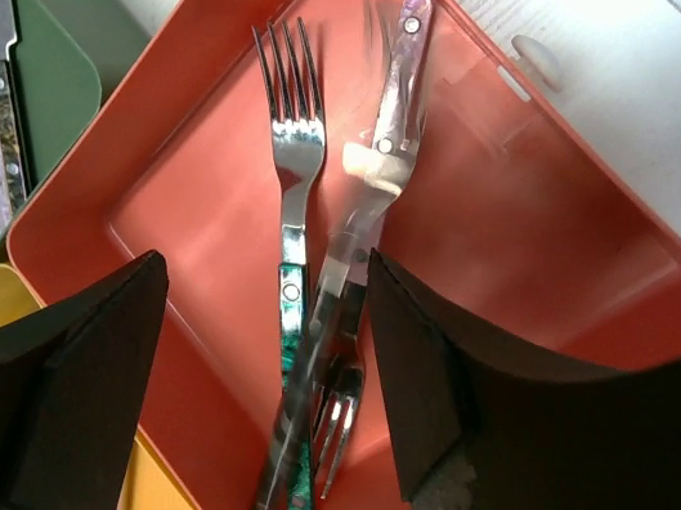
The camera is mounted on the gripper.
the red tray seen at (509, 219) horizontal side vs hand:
right
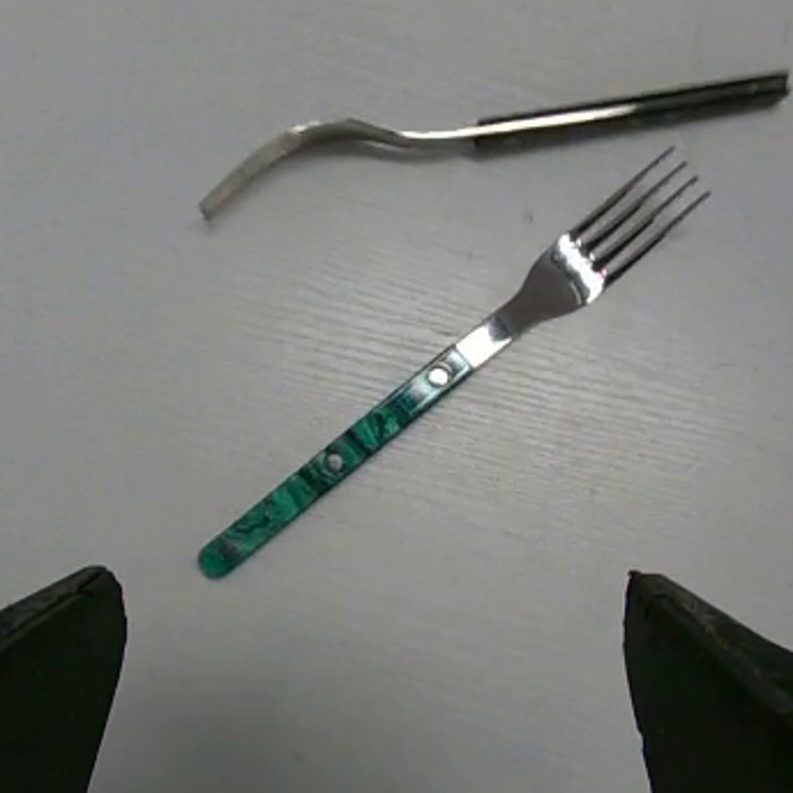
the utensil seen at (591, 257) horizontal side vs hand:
right
